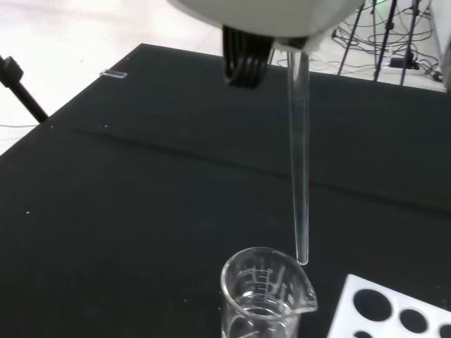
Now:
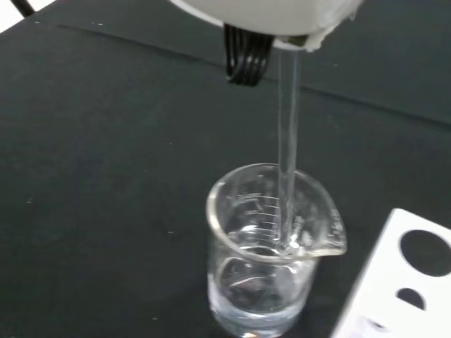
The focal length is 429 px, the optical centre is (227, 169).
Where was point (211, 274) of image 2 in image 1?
[223, 331]
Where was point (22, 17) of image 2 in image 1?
[37, 123]
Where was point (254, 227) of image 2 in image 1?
[252, 293]
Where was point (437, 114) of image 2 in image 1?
[380, 190]
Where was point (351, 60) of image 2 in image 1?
[311, 148]
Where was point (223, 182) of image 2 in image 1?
[229, 263]
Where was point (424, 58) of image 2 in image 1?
[368, 143]
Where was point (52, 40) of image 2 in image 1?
[68, 142]
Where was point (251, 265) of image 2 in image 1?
[251, 322]
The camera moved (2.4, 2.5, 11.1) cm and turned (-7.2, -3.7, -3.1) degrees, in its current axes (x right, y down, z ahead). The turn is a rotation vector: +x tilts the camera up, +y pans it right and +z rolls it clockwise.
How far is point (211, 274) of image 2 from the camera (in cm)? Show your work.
Same point in image 1: (223, 331)
Lens distortion: small
Without the rotation = (223, 331) rotated by (7.2, 3.7, 3.1) degrees = (243, 272)
Shift in x = 243 - 211 = 32 px
Pixels from centre = 243 - 227 = 16 px
Depth = (focal length × move right - pixels from centre × move ahead) / shift = (429 × 2.4 - 16 × 11.1) / 32 = (1029.6 - 177.6) / 32 = 852 / 32 = 26.6 cm
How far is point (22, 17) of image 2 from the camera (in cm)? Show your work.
Same point in image 1: (37, 123)
Lens distortion: small
Without the rotation = (37, 123) rotated by (7.2, 3.7, 3.1) degrees = (70, 60)
Shift in x = 70 - 22 = 48 px
Pixels from centre = 70 - 227 = -157 px
Depth = (focal length × move right - pixels from centre × move ahead) / shift = (429 × 2.4 - (-157) × 11.1) / 48 = (1029.6 - (-1742.7)) / 48 = 2772.3 / 48 = 57.8 cm
